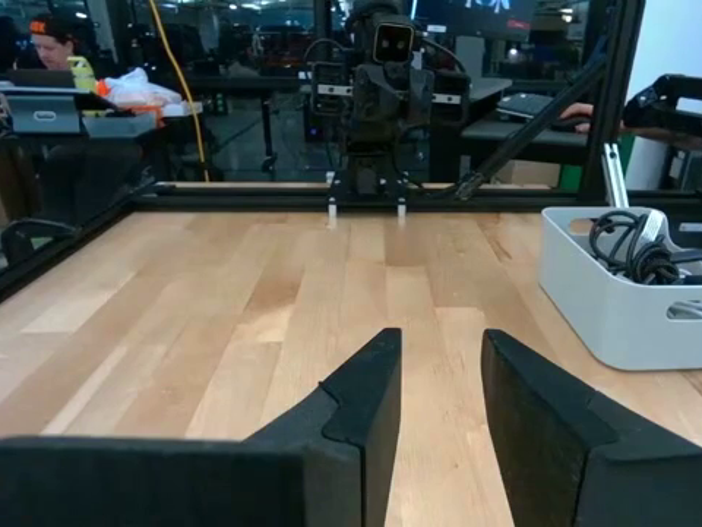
Seen from the camera, the point at (243, 50) lies at a depth of 3279 mm.
Of the point at (104, 185) and the point at (256, 287), the camera is farther from the point at (104, 185).
The depth of the point at (21, 321) is 465 mm.
The range offset of the point at (51, 195) beyond the point at (423, 401) is 2071 mm.
Straight-line distance, the point at (51, 195) to the point at (243, 50): 1579 mm.
